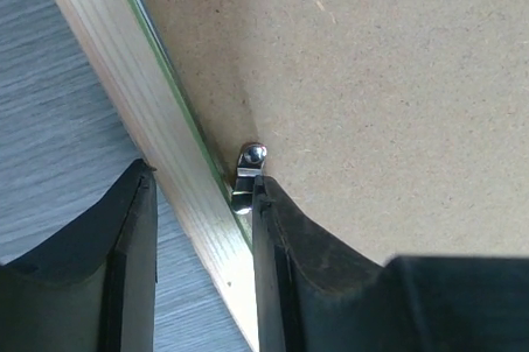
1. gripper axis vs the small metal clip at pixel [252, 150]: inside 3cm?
Yep
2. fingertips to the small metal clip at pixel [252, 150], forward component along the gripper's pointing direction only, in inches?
0.3in
